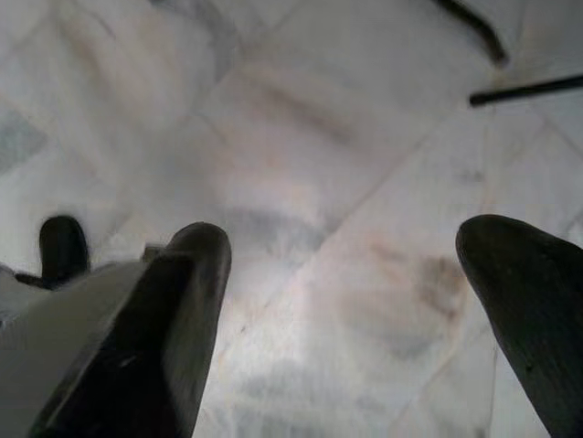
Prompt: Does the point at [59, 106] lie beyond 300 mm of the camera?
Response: Yep.

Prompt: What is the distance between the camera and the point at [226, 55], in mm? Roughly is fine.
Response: 625 mm.

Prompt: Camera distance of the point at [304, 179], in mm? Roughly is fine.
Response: 643 mm.

